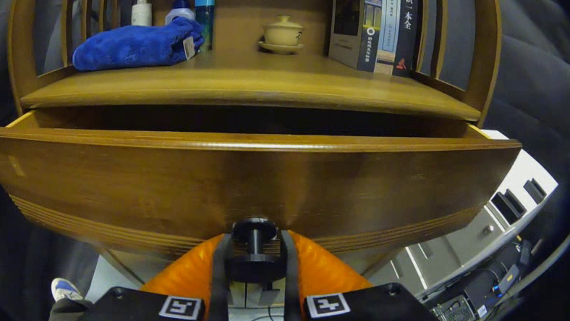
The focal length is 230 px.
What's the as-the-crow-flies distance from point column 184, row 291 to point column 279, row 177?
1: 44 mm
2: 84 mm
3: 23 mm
2
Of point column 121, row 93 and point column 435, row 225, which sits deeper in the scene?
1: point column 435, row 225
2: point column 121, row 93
1
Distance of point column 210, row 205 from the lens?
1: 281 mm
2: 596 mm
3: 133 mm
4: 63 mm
3
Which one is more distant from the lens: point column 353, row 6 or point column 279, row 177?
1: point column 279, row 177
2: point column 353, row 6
2
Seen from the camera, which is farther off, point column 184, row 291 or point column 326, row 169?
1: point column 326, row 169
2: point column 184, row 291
1
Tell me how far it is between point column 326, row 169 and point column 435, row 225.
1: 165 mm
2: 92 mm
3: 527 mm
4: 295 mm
1
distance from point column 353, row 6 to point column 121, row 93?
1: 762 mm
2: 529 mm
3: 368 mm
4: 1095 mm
3
